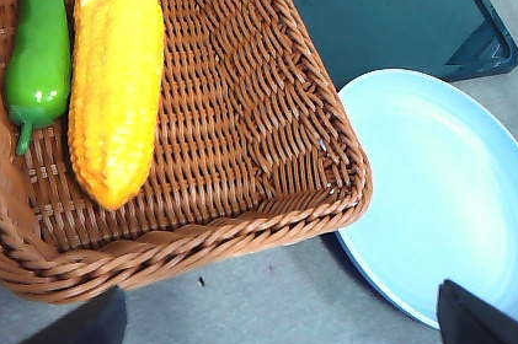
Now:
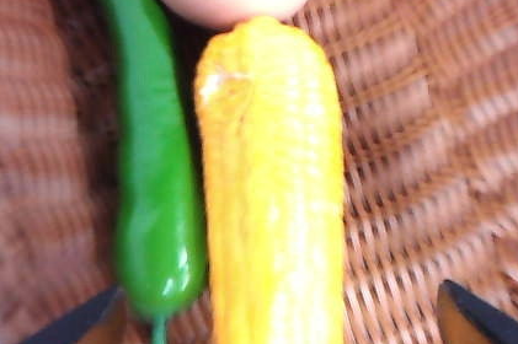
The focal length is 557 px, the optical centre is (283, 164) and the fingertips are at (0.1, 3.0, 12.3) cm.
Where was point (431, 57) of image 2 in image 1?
[217, 43]
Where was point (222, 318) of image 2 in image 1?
[79, 110]
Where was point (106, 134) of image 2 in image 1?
[0, 34]
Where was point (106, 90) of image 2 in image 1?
[4, 8]
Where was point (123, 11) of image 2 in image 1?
out of view
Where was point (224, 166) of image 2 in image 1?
[91, 33]
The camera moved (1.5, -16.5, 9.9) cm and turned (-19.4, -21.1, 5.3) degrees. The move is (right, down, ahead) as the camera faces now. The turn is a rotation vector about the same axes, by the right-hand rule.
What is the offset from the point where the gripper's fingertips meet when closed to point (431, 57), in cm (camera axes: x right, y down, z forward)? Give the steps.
In image 1: (217, 43)
Lens distortion: small
Corrected for the turn = (217, 43) rotated by (19.4, 21.1, -5.3) degrees = (410, -189)
Disparity in y = -189 − 57 = -246 px
Pixels from centre = -189 − 164 = -353 px
Depth = (focal length × move down − pixels from centre × move ahead) ÷ disparity = (557 × (-16.5) − (-353) × 9.9) ÷ (-246) = (-9190.5 − (-3494.7)) ÷ (-246) = -5695.8 ÷ (-246) = 23.2 cm
Right of the camera = (x − centre x) × depth ÷ focal length = (431 − 283) × 23.2 ÷ 557 = 6.2 cm
Down from the camera = (y − centre y) × depth ÷ focal length = (57 − 164) × 23.2 ÷ 557 = -4.5 cm
From the fingertips = (right, down, depth) − fingertips = (6.2, -4.5, 23.2) − (0.1, 3.0, 12.3) = (6.1, -7.5, 10.9) cm
Between the fingers? no
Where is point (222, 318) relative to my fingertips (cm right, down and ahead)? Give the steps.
In image 1: (79, 110)
Lens distortion: small
Corrected for the turn = (79, 110) rotated by (19.4, 21.1, -5.3) degrees = (273, -75)
Disparity in y = -75 − 318 = -393 px
Pixels from centre = -75 − 164 = -239 px
Depth = (focal length × move down − pixels from centre × move ahead) ÷ disparity = (557 × (-16.5) − (-239) × 9.9) ÷ (-393) = (-9190.5 − (-2366.1)) ÷ (-393) = -6824.4 ÷ (-393) = 17.4 cm
Right of the camera = (x − centre x) × depth ÷ focal length = (222 − 283) × 17.4 ÷ 557 = -1.9 cm
Down from the camera = (y − centre y) × depth ÷ focal length = (318 − 164) × 17.4 ÷ 557 = 4.8 cm
From the fingertips = (right, down, depth) − fingertips = (-1.9, 4.8, 17.4) − (0.1, 3.0, 12.3) = (-2.0, 1.8, 5.1) cm
Between the fingers? no
